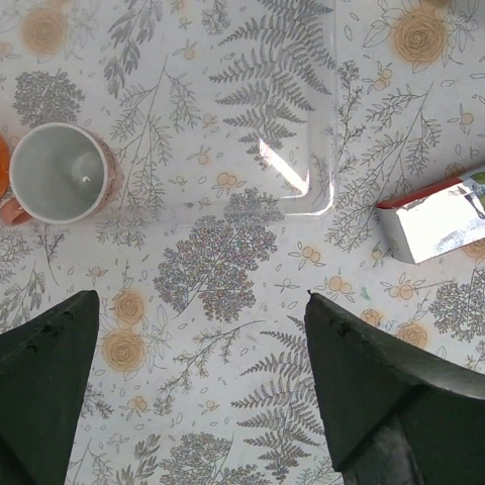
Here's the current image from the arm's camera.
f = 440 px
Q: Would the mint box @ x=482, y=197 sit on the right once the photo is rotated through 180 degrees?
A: no
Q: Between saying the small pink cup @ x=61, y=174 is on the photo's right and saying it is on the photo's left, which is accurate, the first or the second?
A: the second
